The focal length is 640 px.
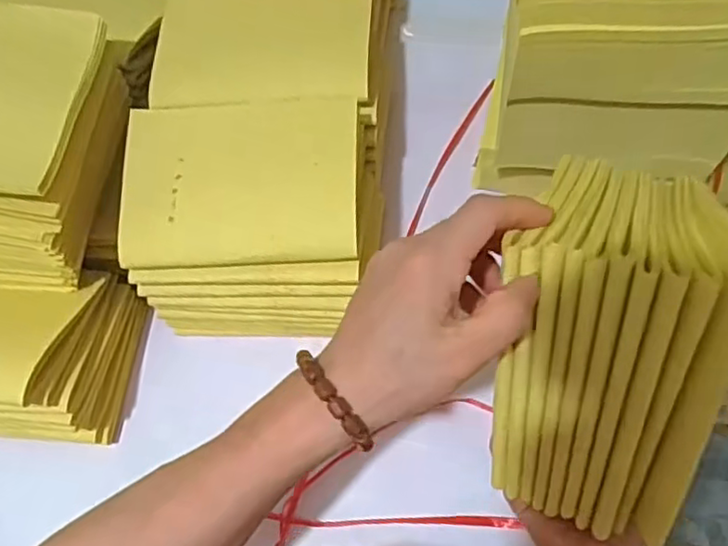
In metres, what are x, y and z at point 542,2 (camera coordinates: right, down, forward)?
(0.097, -0.146, 0.351)

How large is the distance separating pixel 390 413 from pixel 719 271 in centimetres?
14.4

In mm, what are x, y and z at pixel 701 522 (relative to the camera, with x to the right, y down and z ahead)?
(687, 508, 1259)

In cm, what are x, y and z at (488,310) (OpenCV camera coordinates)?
(5.1, 1.5, 26.1)

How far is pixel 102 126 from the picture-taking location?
17.82 inches

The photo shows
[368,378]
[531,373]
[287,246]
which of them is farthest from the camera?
[287,246]

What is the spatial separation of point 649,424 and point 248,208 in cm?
27.5

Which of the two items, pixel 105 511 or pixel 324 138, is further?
pixel 324 138

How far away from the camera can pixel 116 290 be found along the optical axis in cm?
48.5

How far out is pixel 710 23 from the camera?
339mm

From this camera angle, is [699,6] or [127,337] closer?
[699,6]

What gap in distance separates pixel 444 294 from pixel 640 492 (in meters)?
0.158

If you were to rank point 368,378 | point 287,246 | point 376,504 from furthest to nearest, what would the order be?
point 376,504 > point 287,246 > point 368,378

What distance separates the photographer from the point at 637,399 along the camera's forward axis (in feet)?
0.950

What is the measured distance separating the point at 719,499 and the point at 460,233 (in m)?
1.335

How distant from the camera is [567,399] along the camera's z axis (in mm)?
305

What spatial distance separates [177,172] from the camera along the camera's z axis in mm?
437

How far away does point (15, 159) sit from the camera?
0.476 meters

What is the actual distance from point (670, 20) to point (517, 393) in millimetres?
213

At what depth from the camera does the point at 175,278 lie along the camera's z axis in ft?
1.471

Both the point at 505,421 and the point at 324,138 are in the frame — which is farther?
the point at 324,138

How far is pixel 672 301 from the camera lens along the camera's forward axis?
0.263 metres

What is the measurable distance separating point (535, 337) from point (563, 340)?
0.013m
